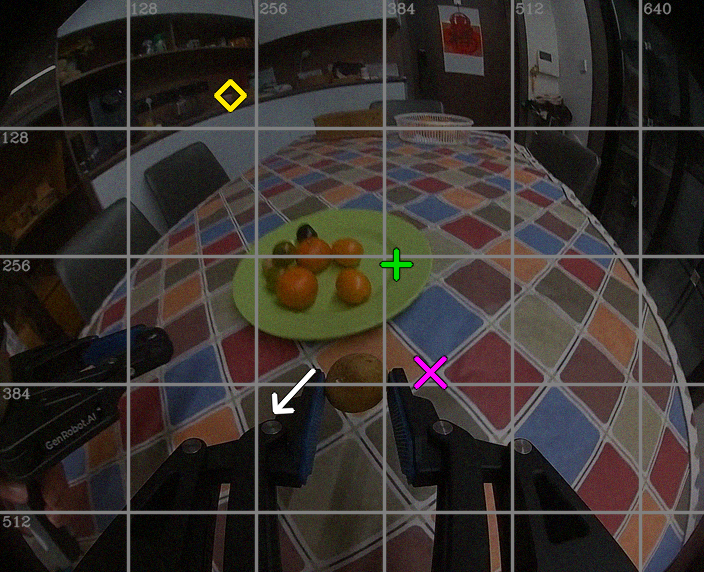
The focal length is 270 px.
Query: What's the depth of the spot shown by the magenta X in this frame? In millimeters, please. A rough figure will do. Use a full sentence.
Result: The estimated depth of the spot shown by the magenta X from the camera is 201 millimetres.
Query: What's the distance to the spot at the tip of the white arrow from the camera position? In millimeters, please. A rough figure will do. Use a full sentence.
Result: The z-distance from the camera to the spot at the tip of the white arrow is 191 millimetres.
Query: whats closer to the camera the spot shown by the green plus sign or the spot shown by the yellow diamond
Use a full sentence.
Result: In the depth comparison of the spot shown by the green plus sign and the spot shown by the yellow diamond, the closer one is the spot shown by the green plus sign.
